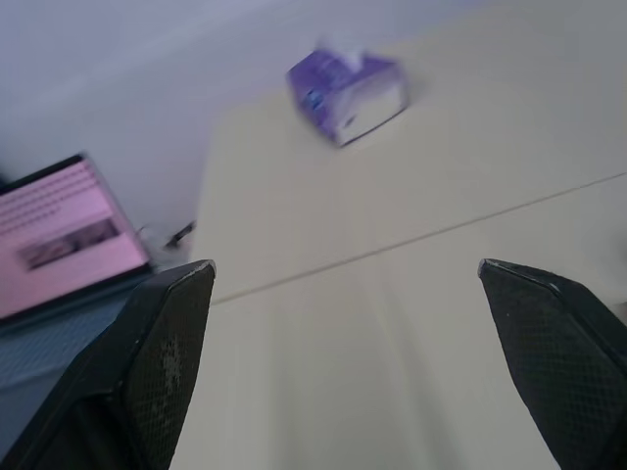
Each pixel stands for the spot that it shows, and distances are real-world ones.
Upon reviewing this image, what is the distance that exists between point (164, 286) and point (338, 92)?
16.90 inches

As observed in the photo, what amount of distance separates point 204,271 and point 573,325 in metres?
0.07

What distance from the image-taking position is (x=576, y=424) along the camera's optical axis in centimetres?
6.5

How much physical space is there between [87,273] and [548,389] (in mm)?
923

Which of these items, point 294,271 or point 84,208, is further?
point 84,208

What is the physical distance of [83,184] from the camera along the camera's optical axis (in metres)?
0.73

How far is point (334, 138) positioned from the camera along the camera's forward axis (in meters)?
0.49

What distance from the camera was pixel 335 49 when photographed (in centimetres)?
50.1

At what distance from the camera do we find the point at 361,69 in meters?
0.47

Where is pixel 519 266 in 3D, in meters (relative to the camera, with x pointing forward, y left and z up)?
(0.086, -0.046, -0.007)

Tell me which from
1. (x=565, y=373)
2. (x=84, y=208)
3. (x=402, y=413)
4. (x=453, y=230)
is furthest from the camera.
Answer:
(x=84, y=208)

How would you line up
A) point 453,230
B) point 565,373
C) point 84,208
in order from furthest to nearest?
point 84,208, point 453,230, point 565,373

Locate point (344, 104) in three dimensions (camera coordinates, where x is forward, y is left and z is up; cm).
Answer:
(46.7, -3.5, 15.8)

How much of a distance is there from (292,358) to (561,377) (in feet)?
0.80

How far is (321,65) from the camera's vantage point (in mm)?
513

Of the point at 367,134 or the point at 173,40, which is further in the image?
the point at 173,40

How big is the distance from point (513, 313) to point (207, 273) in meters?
0.07

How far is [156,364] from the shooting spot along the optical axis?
0.06 metres

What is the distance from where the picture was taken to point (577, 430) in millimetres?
65

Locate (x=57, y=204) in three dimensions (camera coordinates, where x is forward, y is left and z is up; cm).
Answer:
(74.4, 50.3, 6.0)

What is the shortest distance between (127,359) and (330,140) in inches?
18.39

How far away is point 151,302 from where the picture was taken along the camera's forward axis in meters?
0.07

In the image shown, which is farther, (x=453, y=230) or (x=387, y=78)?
(x=387, y=78)
